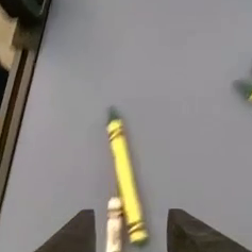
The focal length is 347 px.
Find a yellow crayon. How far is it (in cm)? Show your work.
Pixel: (124, 180)
Edges: (113, 118), (138, 243)
Apparent size = sqrt((138 - 113)^2 + (243 - 118)^2) = 127 px
Real size: about 8.2 cm
Distance = focal length * real size / apparent size = 347 * 8.2 / 127 = 22.4 cm
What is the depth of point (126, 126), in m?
0.231
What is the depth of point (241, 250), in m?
0.075
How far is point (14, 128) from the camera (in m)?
0.258
